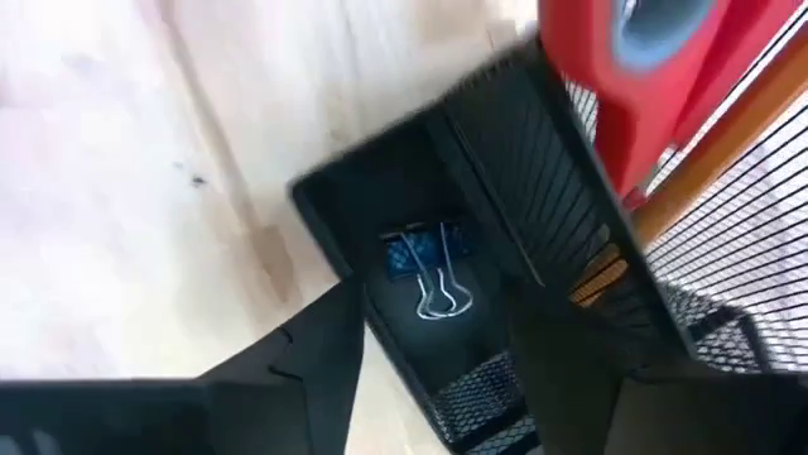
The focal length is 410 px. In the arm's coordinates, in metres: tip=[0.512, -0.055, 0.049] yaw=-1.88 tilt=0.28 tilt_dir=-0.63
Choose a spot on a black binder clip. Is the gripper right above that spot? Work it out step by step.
Black binder clip: at (436, 273)
Spot straight below the gripper: (416, 259)
Error right in the image: about 0.008 m
Error up in the image: about -0.006 m
Image right, in the arm's axes = (cos(yaw), sin(yaw)) = (cos(-1.88), sin(-1.88)) = (-0.304, -0.953)
Image up, in the arm's axes = (-sin(yaw), cos(yaw)) = (0.953, -0.304)
Move = error right * image right + error up * image up = 0.008 * (-0.304, -0.953) + (-0.006) * (0.953, -0.304) = (-0.008, -0.006) m
Goal = tip + move = (0.512, -0.055) + (-0.008, -0.006) = (0.504, -0.061) m
Distance to move = sqrt((-0.008)^2 + (-0.006)^2) = 0.010 m
Lined up (within 0.02 m)? 0.010 < 0.02, so yes
